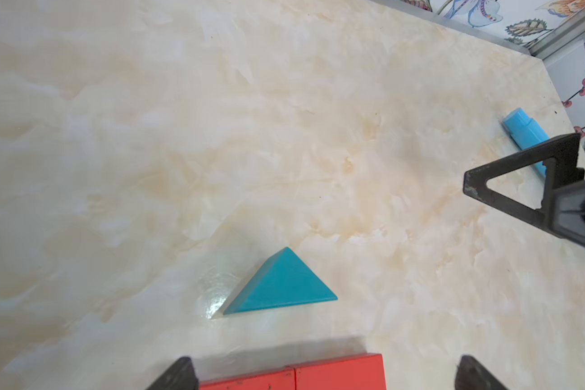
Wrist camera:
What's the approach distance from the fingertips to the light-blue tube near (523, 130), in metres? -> 0.331
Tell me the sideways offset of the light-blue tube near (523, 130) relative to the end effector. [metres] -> right: 0.256
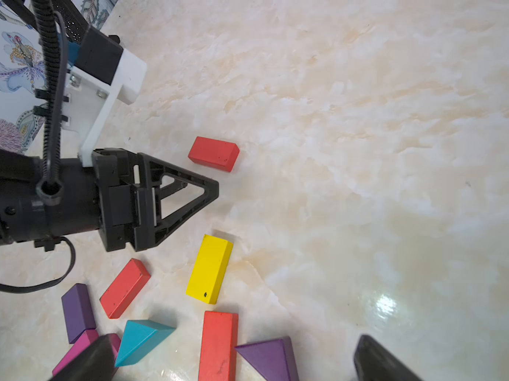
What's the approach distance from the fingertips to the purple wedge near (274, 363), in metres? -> 0.055
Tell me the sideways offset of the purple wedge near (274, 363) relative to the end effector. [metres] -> right: 0.029
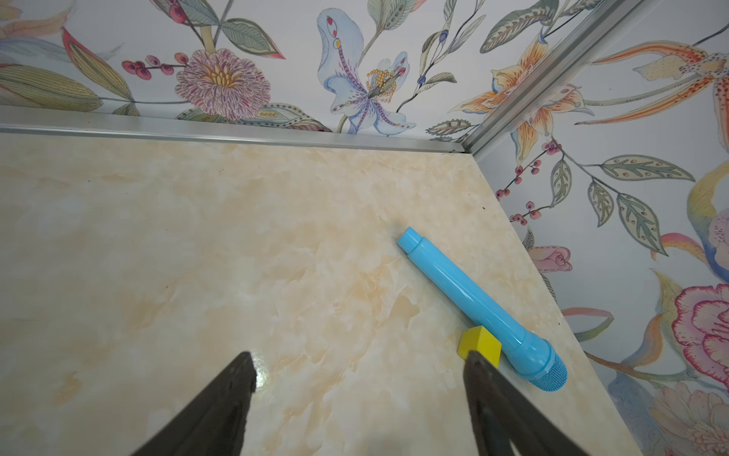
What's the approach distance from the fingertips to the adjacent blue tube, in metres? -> 0.158
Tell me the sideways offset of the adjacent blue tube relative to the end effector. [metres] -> right: 0.128
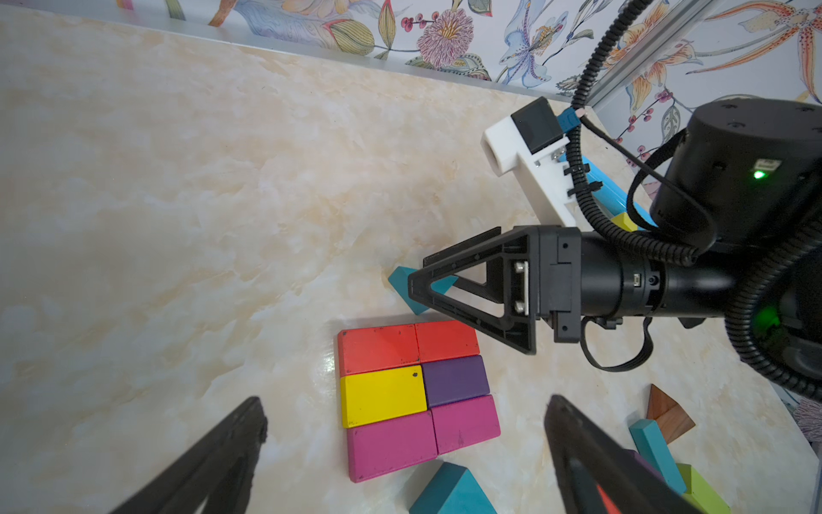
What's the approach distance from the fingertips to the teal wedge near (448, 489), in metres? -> 0.038
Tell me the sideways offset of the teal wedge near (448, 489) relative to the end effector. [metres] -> right: 0.027
